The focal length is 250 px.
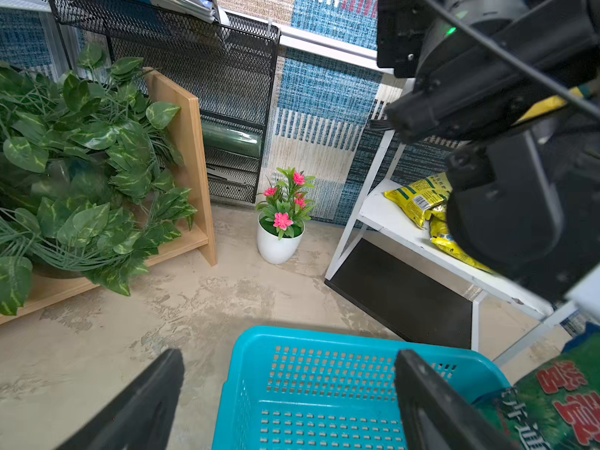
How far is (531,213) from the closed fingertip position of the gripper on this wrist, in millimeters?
114

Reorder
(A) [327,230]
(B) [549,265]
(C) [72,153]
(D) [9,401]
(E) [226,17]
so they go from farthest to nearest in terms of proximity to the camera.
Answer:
1. (A) [327,230]
2. (E) [226,17]
3. (D) [9,401]
4. (C) [72,153]
5. (B) [549,265]

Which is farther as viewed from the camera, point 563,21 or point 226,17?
point 226,17

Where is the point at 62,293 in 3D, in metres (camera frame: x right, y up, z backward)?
(-0.305, -0.082, -0.315)

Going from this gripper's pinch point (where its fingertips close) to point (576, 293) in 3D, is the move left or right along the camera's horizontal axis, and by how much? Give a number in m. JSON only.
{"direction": "right", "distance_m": 0.125}

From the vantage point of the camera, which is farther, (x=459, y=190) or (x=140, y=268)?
(x=140, y=268)

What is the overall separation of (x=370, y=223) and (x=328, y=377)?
225mm

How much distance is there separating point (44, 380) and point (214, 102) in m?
0.522

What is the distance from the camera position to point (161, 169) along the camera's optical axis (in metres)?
0.370

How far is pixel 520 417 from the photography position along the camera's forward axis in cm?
25.5

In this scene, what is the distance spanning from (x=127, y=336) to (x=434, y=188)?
53.9 cm

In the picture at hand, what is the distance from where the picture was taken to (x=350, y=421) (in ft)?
1.119

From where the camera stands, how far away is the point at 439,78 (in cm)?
13.1

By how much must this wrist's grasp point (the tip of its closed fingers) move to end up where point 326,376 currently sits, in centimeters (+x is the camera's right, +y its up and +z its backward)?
(3.6, -13.3, -23.3)

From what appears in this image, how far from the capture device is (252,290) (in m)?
0.480

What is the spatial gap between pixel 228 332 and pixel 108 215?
235mm

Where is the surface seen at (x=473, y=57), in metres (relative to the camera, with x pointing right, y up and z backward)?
(0.081, 0.074, -0.119)

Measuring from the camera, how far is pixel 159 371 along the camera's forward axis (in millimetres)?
77

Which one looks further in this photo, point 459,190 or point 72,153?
point 72,153

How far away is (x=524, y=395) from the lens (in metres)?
0.263

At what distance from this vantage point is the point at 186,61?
1.665ft

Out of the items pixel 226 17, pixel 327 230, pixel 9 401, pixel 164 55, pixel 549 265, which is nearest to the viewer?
pixel 549 265

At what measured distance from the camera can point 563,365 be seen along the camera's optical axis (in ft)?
0.836

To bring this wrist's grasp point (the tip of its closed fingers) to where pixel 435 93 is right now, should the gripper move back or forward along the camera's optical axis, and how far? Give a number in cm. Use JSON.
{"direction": "forward", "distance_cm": 3.8}

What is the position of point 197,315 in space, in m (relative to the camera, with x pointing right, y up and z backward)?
(-0.171, -0.139, -0.416)

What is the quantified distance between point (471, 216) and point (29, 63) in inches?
27.72

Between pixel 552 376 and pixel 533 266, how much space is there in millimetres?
224
